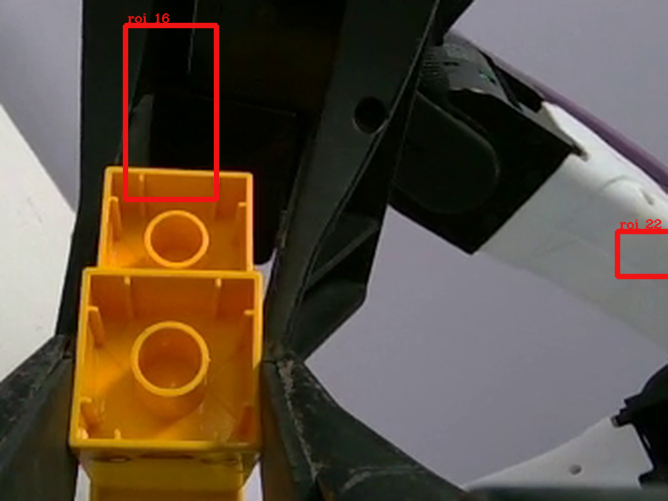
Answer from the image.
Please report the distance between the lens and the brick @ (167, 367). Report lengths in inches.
5.5
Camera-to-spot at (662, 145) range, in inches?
27.0
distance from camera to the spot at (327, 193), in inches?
7.3
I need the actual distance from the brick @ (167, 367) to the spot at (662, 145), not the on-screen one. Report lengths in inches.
24.8
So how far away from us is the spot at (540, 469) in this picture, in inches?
18.8
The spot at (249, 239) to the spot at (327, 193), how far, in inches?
1.3
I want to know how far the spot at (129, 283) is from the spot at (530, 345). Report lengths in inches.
26.0
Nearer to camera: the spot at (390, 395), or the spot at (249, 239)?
spot at (249, 239)
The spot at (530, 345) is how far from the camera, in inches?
29.7
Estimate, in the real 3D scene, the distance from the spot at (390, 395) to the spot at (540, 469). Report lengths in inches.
12.5
